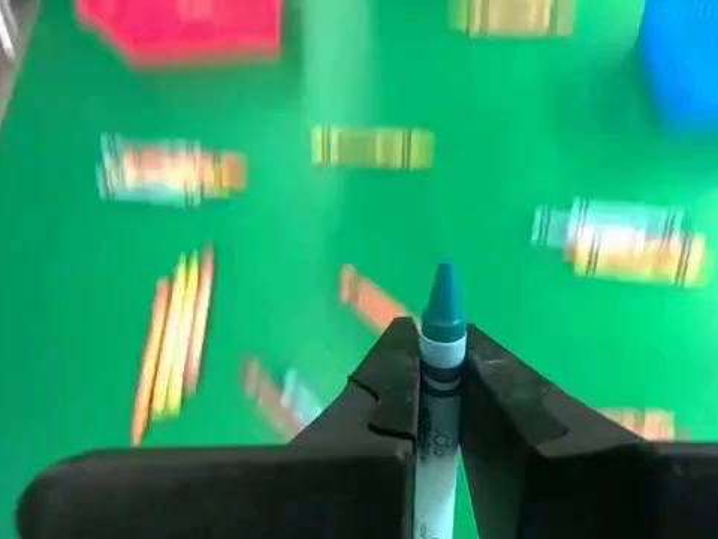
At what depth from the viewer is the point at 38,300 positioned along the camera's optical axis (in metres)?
0.35

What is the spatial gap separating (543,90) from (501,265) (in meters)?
0.16

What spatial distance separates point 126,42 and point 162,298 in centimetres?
21.7

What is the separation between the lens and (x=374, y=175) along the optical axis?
365mm

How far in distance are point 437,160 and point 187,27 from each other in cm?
22.2

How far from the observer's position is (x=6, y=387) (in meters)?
0.33

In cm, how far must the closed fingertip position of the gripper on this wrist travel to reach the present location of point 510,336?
21.8

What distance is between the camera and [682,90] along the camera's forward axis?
0.32 m

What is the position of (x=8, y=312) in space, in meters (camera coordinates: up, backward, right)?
(-0.029, -0.349, -0.236)

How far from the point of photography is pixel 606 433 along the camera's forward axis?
59mm

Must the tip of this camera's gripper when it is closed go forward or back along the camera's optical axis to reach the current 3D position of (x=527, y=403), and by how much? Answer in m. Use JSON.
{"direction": "back", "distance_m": 0.041}

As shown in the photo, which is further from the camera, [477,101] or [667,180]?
[477,101]

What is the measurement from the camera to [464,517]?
0.892 feet

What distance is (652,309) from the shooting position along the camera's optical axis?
0.31 m

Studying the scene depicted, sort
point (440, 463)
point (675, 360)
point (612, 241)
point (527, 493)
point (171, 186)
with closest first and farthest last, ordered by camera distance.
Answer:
point (527, 493), point (440, 463), point (675, 360), point (612, 241), point (171, 186)

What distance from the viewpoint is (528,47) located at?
401mm

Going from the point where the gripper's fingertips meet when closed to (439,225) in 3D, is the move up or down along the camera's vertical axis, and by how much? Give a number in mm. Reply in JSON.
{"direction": "up", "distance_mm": 49}

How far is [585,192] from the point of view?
0.34 meters

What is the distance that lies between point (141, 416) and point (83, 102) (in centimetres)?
26.8

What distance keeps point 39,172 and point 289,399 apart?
10.56 inches

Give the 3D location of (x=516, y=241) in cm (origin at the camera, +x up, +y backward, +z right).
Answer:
(2.0, -33.4, 11.1)

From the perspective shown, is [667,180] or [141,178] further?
[141,178]

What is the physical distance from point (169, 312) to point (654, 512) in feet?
1.09

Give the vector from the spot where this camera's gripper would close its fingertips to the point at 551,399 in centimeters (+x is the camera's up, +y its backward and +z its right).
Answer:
(-0.1, 3.9, 0.8)

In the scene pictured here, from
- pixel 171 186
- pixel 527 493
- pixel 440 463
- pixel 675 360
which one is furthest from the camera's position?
pixel 171 186

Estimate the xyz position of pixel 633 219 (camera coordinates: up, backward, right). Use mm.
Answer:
(36, -332, 197)
